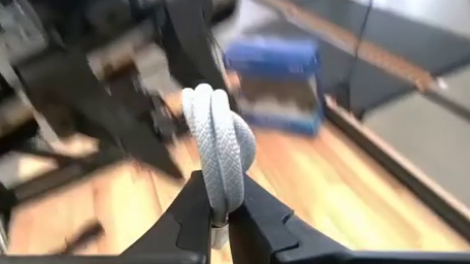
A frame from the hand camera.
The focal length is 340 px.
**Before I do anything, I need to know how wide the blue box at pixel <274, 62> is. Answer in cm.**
15.6 centimetres.

